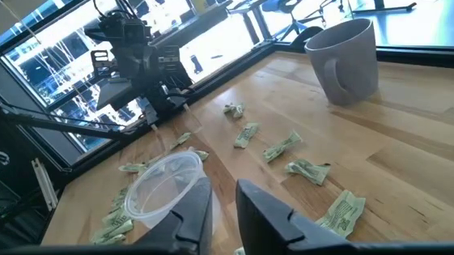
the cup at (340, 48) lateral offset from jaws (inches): right 6.6
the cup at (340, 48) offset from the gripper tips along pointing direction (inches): 10.4
